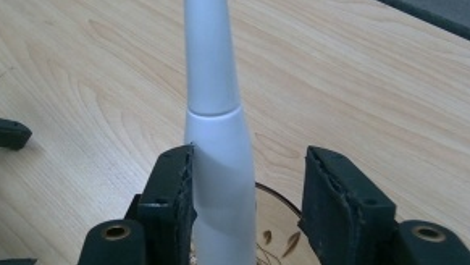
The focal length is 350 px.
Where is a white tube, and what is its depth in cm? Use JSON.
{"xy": [218, 134], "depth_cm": 8.7}
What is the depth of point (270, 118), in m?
0.27
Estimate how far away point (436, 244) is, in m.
0.06
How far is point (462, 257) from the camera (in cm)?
6.0
